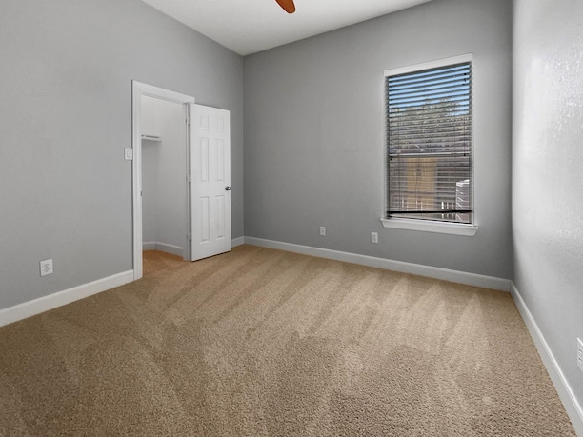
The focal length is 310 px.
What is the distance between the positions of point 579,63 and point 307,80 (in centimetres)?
332

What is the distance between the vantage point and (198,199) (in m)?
4.15

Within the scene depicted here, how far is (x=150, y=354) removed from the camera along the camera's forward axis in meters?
1.96

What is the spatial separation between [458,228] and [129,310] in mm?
3258

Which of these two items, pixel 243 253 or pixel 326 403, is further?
pixel 243 253

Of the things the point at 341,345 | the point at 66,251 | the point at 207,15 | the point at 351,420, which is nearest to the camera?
the point at 351,420

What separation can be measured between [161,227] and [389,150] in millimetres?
3389

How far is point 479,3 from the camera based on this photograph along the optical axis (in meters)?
3.06

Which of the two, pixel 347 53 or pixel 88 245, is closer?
pixel 88 245

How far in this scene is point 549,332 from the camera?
1.81 metres

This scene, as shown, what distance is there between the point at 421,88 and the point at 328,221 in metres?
1.92

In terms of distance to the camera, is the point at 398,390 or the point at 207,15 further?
the point at 207,15

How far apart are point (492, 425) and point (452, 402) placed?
0.58ft

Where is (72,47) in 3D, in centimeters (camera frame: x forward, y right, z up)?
(276, -192, 151)

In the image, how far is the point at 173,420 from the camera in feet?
4.63

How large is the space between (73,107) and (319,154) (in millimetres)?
2747

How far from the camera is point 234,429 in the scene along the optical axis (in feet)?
4.46

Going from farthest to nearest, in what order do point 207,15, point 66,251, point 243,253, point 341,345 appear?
point 243,253, point 207,15, point 66,251, point 341,345

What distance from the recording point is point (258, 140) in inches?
190

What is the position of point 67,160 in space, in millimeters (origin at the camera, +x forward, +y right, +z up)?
(2754, -1974, 510)

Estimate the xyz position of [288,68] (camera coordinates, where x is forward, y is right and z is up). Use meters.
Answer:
(4.45, -0.05, 2.13)

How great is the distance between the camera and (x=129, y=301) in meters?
2.83

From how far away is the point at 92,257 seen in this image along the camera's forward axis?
3008mm
